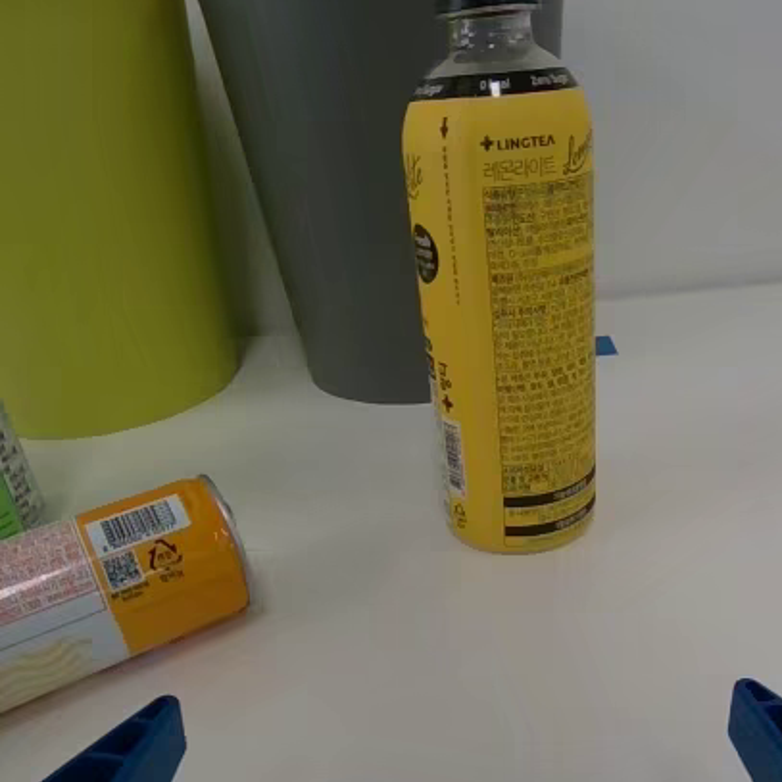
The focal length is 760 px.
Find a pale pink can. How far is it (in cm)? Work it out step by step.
Position in the image: (118, 585)
Opposite edges: (76, 519), (133, 657)
Apparent span = sqrt((133 - 76)^2 + (657 - 519)^2) = 149 px
True span: about 5.0 cm
Distance = focal length * true span / apparent span = 760 * 5.0 / 149 = 25.5 cm
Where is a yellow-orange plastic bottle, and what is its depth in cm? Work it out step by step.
Position in the image: (506, 241)
Opposite edges: (414, 245), (592, 227)
Apparent span = sqrt((592 - 414)^2 + (245 - 227)^2) = 179 px
True span: about 5.9 cm
Distance = focal length * true span / apparent span = 760 * 5.9 / 179 = 25.1 cm
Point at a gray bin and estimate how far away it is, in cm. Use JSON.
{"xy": [346, 143], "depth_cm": 36.0}
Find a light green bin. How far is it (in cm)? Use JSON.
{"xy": [106, 200], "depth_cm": 38.8}
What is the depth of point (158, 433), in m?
0.439
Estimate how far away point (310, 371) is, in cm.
48.5
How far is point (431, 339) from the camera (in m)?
0.268
